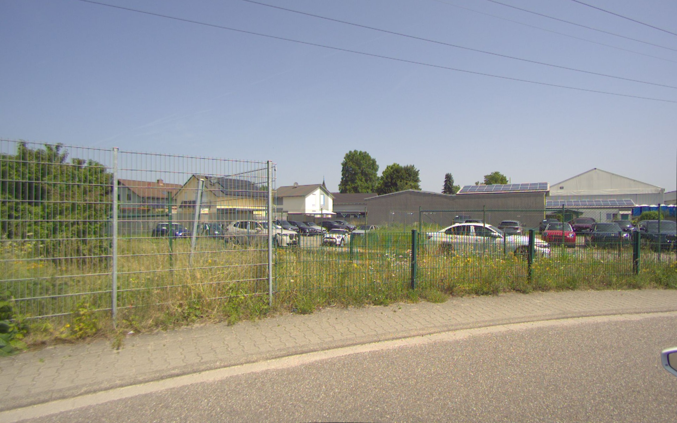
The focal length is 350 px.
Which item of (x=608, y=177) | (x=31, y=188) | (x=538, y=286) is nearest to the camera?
(x=538, y=286)

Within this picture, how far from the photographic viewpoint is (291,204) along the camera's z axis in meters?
63.3

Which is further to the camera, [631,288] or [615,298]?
[631,288]

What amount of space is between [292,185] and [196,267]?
206 feet

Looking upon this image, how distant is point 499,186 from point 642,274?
39760mm

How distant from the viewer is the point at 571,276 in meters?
6.84

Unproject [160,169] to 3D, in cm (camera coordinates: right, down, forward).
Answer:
(-229, -55, 440)

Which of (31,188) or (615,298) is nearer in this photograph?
(615,298)

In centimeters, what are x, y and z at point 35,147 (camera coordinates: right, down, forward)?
(-848, -177, 965)

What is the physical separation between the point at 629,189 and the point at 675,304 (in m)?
79.0

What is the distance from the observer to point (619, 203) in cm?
5596

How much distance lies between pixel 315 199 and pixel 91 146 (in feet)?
199

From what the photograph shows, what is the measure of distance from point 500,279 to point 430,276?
131cm

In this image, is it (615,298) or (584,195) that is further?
(584,195)

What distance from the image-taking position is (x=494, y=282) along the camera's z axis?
6.24 m

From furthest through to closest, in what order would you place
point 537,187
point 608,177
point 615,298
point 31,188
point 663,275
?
1. point 608,177
2. point 537,187
3. point 31,188
4. point 663,275
5. point 615,298

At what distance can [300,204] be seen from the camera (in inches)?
2447

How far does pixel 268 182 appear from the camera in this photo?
504 cm

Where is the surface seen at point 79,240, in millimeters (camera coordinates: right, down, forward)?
(-6702, 651, 8878)

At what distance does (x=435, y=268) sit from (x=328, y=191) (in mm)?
61645

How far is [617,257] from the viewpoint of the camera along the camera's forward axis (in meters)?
7.86

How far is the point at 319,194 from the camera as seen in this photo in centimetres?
6581

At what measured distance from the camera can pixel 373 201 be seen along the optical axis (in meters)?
51.8
